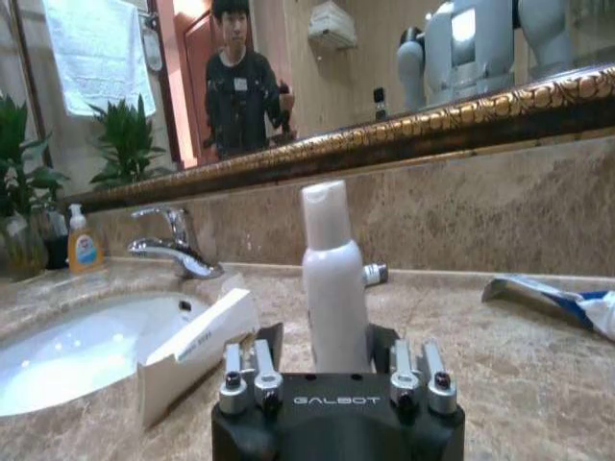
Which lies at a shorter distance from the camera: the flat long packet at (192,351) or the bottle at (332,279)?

bottle

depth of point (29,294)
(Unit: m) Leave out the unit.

0.820

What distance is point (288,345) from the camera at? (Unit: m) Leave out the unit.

0.358

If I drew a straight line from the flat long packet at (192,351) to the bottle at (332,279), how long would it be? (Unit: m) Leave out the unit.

0.189

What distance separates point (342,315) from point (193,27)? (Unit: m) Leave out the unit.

2.823

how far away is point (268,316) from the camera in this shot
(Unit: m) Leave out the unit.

0.437

